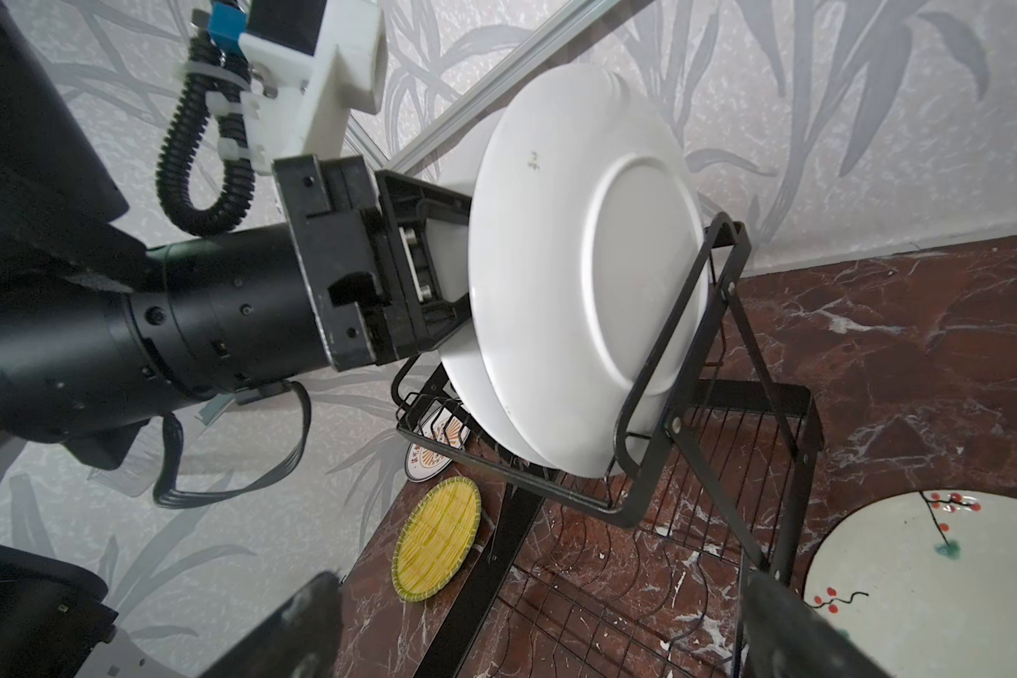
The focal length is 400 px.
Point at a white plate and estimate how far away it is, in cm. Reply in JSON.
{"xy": [586, 234], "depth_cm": 17.2}
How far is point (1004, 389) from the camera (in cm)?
33.7
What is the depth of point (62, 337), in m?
0.13
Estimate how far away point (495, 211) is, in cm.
15.5
